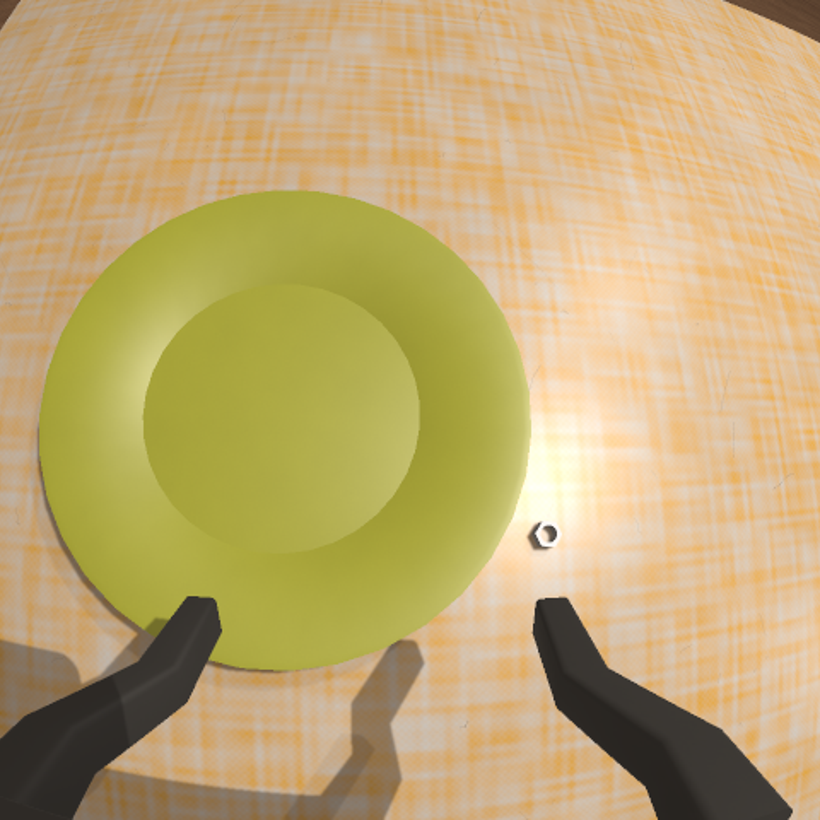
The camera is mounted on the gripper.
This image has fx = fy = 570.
(1) Before approaching the plate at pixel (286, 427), how far must I move horizontally and vertically to be lined up?
Solution: 37 mm to the left and 29 mm up.
(2) How far forward of the tool tip is the nut, along the tool axis?
Solution: 75 mm.
(3) pixel (364, 668) relative to the jaws, all three axes please
Solution: 7 mm to the left, 52 mm down and 44 mm forward.
(4) Move the jaws to point at pixel (738, 212): how far each way?
Solution: 201 mm to the right and 131 mm up.
(5) Robot self-check: advance 130 mm in gripper direction; still short of pixel (738, 212)? (yes/no)
Solution: Yes.
(6) Sideways distance, fingertips to the nut?
Solution: 65 mm to the right.
(7) Estimate depth: the plate.
Solution: 212 mm.
(8) Figure out the distance from the fingertips to pixel (105, 253).
Solution: 199 mm.
